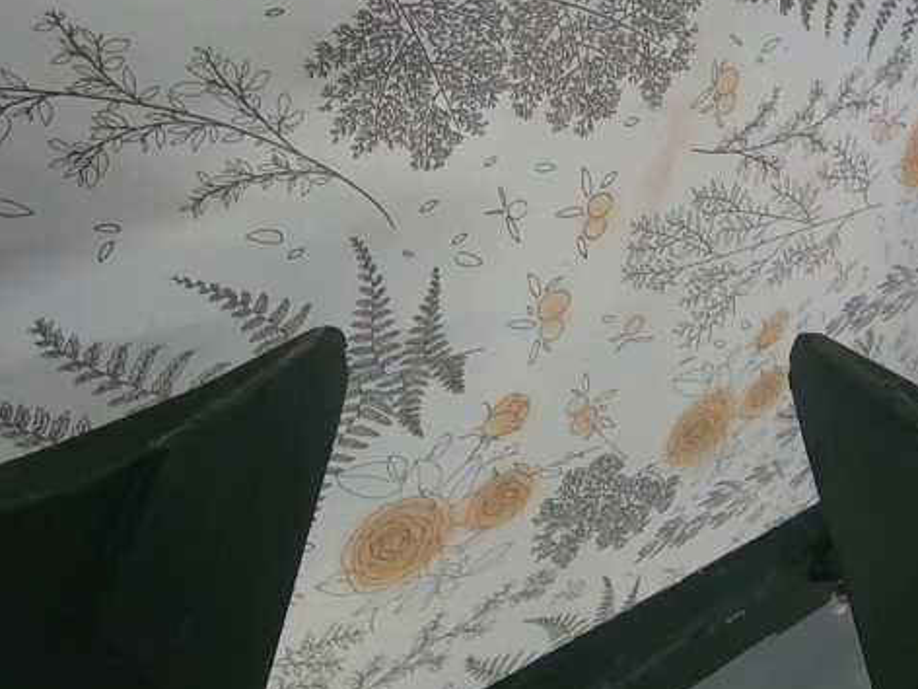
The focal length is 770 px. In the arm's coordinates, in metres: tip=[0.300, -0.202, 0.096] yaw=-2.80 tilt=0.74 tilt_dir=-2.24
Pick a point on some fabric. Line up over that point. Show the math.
Fabric: at (578, 92)
Where the gripper would land: (392, 209)
Error right in the picture ~ 0.061 m
Error up in the picture ~ 0.021 m
Picture right, in the arm's axes = (cos(yaw), sin(yaw)) = (cos(-2.80), sin(-2.80)) = (-0.942, -0.335)
Picture up, in the arm's axes = (-sin(yaw), cos(yaw)) = (0.335, -0.942)
Move = error right * picture right + error up * picture up = 0.061 * (-0.942, -0.335) + 0.021 * (0.335, -0.942) = (-0.050, -0.040) m
New position = tip + move = (0.300, -0.202) + (-0.050, -0.040) = (0.250, -0.242) m
Distance to move = sqrt((-0.050)**2 + (-0.040)**2) = 0.064 m
Lined up to begin with (within 0.02 m)? 0.064 >= 0.02, so no
